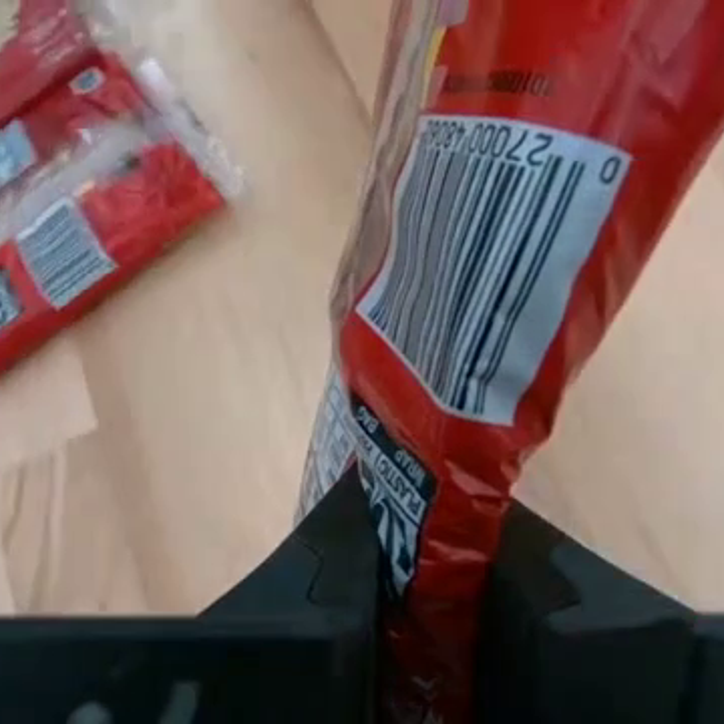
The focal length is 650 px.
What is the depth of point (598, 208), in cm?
6.1
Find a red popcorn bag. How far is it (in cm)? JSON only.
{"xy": [560, 101], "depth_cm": 6.0}
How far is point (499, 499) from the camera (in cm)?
7.1
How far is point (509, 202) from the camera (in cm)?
6.3
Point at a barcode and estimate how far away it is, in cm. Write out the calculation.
Pixel: (509, 182)
Opposite edges: (434, 395), (531, 125)
Apparent size = √((531 − 434)² + (395 − 125)²) = 287 px
True size ≈ 2.9 cm
Distance = focal length × true size / apparent size = 650 × 2.9 / 287 = 6.6 cm
